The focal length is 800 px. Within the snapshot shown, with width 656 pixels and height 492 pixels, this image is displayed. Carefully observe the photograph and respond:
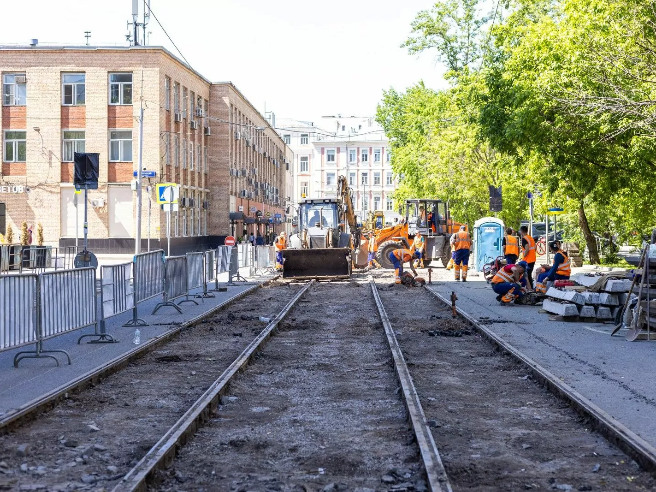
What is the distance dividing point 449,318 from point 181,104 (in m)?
34.3

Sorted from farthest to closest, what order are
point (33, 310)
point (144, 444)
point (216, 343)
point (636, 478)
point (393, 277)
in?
point (393, 277)
point (216, 343)
point (33, 310)
point (144, 444)
point (636, 478)

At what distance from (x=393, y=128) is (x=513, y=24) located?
3423 cm

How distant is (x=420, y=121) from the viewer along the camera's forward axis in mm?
51452

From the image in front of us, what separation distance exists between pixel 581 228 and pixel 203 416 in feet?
107

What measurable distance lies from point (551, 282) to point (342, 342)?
6699mm

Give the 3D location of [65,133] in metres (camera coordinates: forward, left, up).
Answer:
(42.13, 13.67, 5.86)

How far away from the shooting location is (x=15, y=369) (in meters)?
9.59

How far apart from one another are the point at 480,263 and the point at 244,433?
1009 inches

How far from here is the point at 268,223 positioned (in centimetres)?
7413

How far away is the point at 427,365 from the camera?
9992 millimetres

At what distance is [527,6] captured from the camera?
34.3 m

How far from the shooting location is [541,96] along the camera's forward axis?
65.6 ft

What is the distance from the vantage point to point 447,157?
1713 inches

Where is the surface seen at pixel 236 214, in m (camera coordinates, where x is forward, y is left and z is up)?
(54.45, 6.20, 2.12)

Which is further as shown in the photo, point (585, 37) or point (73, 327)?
point (585, 37)

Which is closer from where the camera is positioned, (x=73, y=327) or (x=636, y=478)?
(x=636, y=478)

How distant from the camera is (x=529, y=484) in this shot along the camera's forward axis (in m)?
5.21

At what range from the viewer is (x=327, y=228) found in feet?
93.4

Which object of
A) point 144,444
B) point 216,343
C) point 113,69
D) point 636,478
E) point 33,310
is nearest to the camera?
point 636,478

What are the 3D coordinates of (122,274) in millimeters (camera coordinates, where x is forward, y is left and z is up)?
(12992, 3301, -453)

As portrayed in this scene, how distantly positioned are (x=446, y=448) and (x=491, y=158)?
39.0 m
